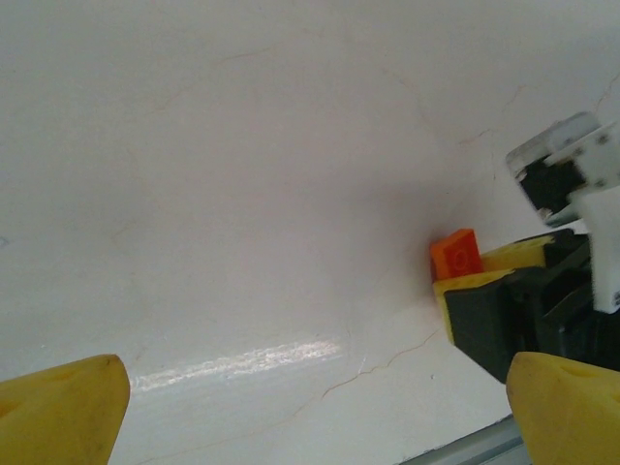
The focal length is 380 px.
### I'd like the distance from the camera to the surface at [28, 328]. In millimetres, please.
About 154 mm.

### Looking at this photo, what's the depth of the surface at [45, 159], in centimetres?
About 15.5 cm.

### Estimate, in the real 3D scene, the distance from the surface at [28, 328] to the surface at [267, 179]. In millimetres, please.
About 124 mm.

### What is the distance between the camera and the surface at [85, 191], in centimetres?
About 16.2 cm.

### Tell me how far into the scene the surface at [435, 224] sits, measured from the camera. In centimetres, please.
About 25.8 cm.

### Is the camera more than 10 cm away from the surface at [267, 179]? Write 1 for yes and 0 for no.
1

